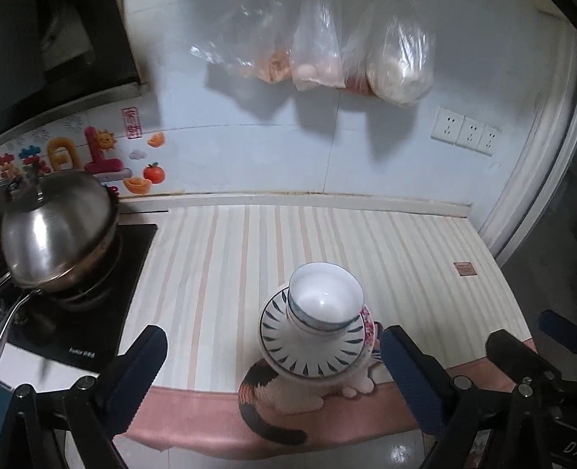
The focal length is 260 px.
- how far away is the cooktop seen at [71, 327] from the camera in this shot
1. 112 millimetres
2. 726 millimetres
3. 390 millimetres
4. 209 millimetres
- 3
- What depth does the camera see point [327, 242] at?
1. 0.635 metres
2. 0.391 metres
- 1
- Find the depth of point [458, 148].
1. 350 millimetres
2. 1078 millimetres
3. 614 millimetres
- 3
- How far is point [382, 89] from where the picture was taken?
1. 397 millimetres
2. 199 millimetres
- 1
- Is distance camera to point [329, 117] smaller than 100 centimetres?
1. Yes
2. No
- 1
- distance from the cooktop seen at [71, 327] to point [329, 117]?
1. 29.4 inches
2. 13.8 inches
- 1
